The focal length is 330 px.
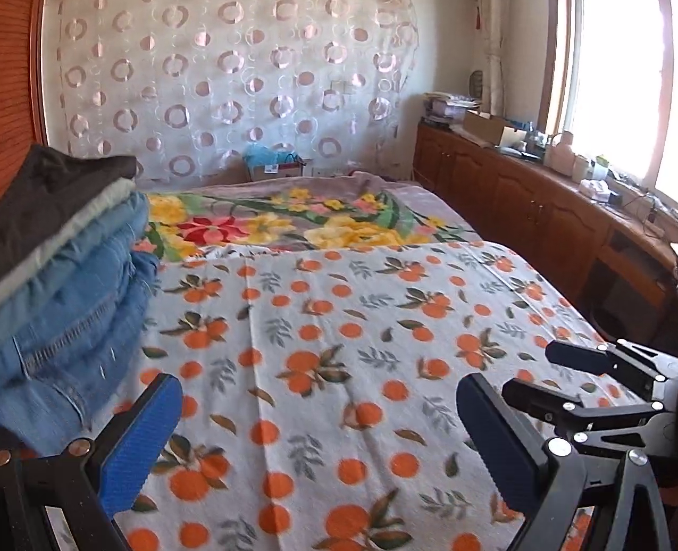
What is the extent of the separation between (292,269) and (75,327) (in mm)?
239

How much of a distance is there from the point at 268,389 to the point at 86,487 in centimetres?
19.2

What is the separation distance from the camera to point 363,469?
0.185 m

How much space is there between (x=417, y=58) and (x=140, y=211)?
2152 mm

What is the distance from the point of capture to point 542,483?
0.179 ft

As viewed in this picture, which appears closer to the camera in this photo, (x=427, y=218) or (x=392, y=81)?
(x=427, y=218)

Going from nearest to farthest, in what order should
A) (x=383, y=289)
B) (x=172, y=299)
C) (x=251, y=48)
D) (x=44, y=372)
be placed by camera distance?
(x=44, y=372) < (x=172, y=299) < (x=383, y=289) < (x=251, y=48)

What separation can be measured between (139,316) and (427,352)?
0.837ft

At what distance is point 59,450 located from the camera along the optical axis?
0.416 feet

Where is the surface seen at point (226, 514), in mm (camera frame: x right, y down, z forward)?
(-64, 140, 147)

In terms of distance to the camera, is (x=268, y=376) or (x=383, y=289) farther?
(x=383, y=289)

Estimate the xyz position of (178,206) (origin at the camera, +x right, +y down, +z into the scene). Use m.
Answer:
(-0.558, -0.249, 1.041)

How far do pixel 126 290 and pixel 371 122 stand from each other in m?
1.980

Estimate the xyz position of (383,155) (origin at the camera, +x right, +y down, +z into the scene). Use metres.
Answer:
(0.301, -0.796, 2.061)

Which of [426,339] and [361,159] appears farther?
[361,159]

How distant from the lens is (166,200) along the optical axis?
104.4 cm

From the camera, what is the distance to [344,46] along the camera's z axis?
5.255 ft

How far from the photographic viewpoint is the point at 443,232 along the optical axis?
111.5 cm

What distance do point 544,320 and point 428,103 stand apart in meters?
2.041

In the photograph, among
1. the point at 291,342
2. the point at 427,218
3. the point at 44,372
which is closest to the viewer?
the point at 44,372

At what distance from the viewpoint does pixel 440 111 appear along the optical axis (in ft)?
6.103

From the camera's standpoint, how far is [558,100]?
1.411 m

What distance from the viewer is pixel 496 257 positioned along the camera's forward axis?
1.456 feet
